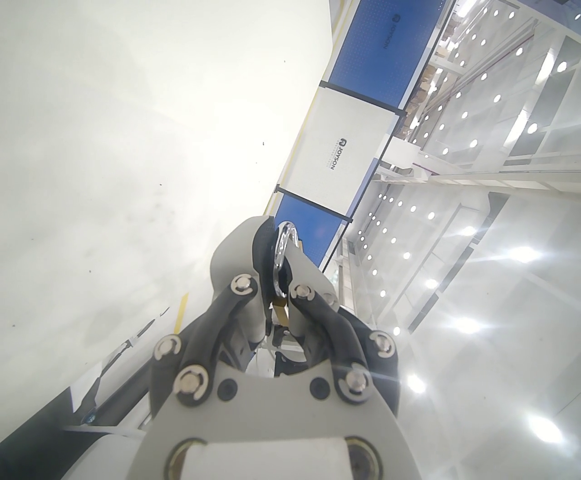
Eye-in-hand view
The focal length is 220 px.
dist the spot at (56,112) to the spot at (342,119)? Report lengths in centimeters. 316.0 cm
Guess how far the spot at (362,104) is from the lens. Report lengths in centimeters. 262.8 cm
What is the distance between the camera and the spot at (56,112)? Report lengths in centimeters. 11.4 cm
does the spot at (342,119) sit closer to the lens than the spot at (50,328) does No
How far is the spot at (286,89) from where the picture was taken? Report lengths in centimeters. 39.7 cm
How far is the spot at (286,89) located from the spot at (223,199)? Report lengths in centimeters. 23.8 cm
